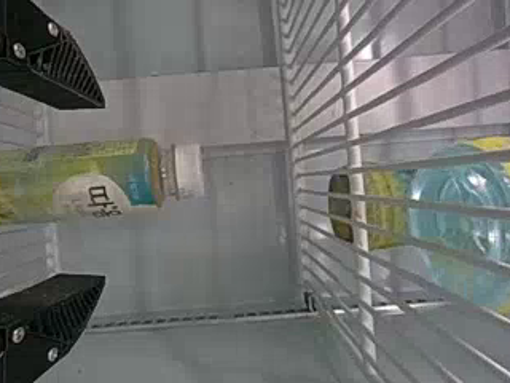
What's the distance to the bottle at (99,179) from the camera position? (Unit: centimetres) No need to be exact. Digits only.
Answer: 23
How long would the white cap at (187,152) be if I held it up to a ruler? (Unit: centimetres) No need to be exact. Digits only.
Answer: 4
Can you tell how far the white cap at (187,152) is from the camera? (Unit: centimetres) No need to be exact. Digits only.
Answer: 25
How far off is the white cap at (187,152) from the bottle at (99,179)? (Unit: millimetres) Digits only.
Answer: 62
